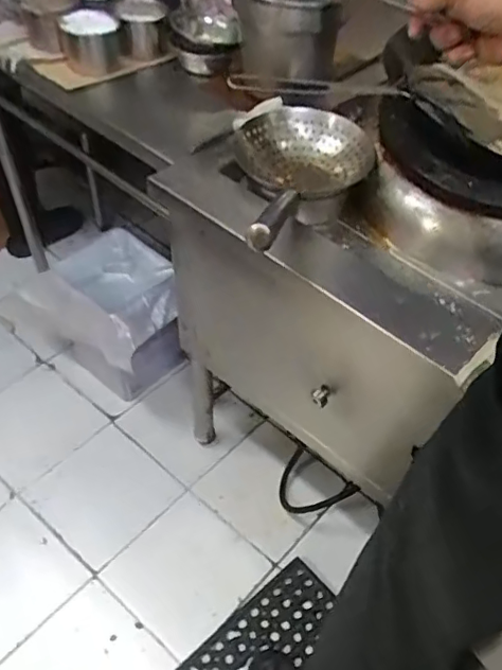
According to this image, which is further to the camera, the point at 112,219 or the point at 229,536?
the point at 112,219

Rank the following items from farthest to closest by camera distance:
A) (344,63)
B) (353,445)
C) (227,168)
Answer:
(344,63), (353,445), (227,168)

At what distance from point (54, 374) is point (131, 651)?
2.479 ft

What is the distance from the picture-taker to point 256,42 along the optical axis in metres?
1.12

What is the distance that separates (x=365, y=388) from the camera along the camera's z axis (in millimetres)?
1078

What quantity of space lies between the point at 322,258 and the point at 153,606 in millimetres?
862

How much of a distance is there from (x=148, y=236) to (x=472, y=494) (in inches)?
73.99

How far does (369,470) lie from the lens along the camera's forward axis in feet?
3.55

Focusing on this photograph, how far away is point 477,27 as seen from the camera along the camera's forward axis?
544mm

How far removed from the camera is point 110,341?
138.5 cm

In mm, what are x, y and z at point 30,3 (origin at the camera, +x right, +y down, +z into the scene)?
(-444, -666, 1285)

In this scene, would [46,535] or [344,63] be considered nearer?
[344,63]

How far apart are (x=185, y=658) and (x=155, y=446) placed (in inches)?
20.73

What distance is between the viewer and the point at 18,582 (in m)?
1.33

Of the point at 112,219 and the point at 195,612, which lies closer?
the point at 195,612

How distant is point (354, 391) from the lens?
3.528ft

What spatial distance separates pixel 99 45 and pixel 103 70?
59 mm

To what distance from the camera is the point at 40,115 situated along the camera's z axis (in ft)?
5.53

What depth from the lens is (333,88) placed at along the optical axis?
1.22 m

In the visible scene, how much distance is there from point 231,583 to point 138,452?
420 mm

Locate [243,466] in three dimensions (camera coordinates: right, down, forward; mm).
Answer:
(-21, 345, 1525)

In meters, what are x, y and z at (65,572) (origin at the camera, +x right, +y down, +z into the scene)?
(-0.423, 0.543, 1.341)

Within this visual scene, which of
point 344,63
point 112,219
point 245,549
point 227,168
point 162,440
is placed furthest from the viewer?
point 112,219
